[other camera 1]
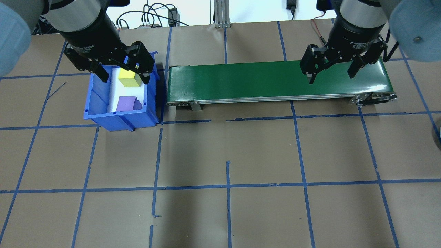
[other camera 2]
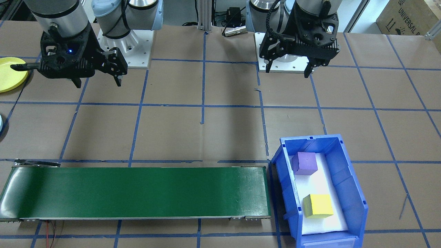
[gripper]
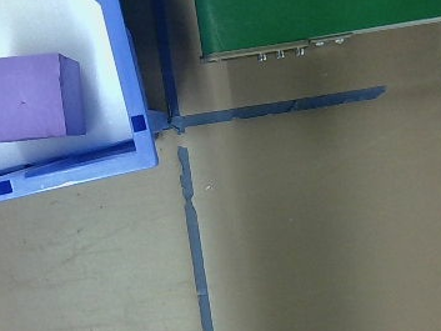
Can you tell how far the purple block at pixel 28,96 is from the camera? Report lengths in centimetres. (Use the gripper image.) 41.4
